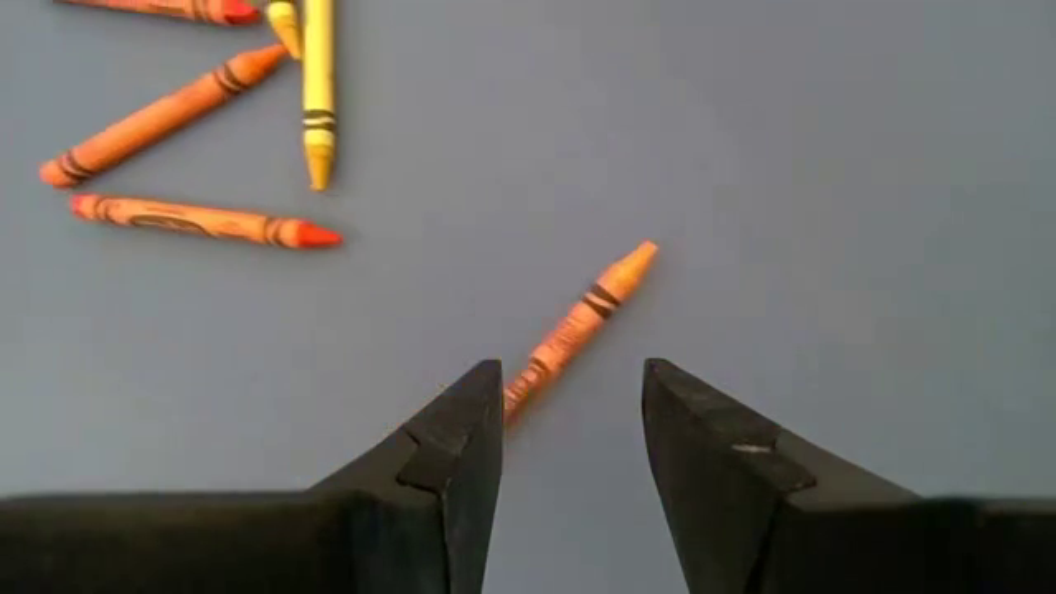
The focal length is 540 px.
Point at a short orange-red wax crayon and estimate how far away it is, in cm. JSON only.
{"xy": [126, 212], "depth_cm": 17.0}
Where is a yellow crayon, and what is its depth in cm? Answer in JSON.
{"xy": [320, 117], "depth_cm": 16.5}
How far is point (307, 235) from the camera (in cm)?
16.1
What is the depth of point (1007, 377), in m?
0.13
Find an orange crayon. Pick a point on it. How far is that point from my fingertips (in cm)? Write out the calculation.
Where the fingertips would meet: pixel (579, 389), depth ≈ 10.9 cm
Orange crayon: pixel (129, 134), depth ≈ 17.3 cm
Ahead = object depth - fingertip depth = 17.3 - 10.9 = 6.4 cm
Right of the fingertips ≈ -14.0 cm
Down from the fingertips ≈ -7.2 cm
Total distance = √(ahead² + right² + down²) = √(6.4² + (-14.0)² + (-7.2)²) = 17.0 cm
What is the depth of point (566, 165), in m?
0.16
